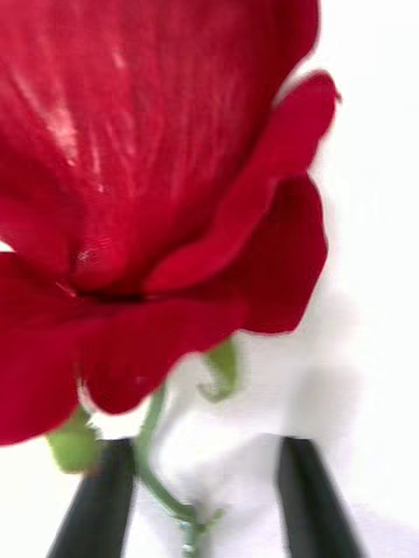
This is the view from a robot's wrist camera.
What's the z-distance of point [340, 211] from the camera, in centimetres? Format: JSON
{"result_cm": 8.8}
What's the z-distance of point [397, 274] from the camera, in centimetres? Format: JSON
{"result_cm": 8.9}
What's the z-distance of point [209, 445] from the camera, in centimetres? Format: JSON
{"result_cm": 10.1}
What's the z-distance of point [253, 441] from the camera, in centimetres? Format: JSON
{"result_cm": 9.9}
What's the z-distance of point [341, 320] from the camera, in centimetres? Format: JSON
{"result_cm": 9.2}
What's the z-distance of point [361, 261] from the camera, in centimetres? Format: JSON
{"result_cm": 9.0}
